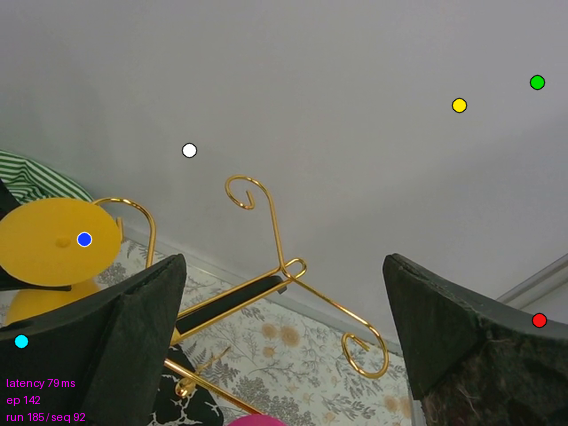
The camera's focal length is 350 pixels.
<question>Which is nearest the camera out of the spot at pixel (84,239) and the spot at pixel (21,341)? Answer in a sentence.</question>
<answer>The spot at pixel (21,341) is closer to the camera.</answer>
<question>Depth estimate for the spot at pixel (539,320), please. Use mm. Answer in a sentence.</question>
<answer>Its depth is about 78 millimetres.</answer>
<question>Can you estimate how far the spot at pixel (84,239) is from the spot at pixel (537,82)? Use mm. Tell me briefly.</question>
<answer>Just about 494 millimetres.</answer>
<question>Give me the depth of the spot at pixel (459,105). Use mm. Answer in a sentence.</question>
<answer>That's 426 millimetres.</answer>
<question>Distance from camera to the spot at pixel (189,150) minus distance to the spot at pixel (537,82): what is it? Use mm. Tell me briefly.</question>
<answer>Close to 117 millimetres.</answer>
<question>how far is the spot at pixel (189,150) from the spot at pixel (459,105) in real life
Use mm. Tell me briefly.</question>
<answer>Approximately 371 millimetres.</answer>
